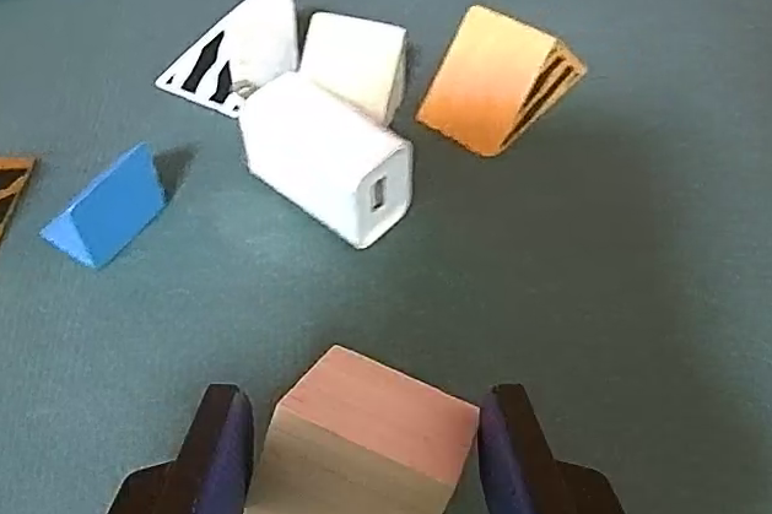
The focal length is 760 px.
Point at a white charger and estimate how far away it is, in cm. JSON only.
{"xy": [328, 174], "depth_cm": 18.7}
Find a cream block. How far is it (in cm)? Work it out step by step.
Pixel: (356, 64)
Edge pixels: (301, 57), (405, 78)
Size in pixels = √((405 − 301)² + (78 − 57)²) = 106 px
Actual size ≈ 3.3 cm
Depth = focal length × actual size / size in pixels = 760 × 3.3 / 106 = 23.7 cm
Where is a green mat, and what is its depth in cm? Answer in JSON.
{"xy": [675, 107], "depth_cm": 24.0}
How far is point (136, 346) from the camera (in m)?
0.18
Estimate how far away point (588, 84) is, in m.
0.25
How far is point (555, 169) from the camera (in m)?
0.22
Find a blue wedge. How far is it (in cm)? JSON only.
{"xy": [107, 207], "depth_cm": 19.3}
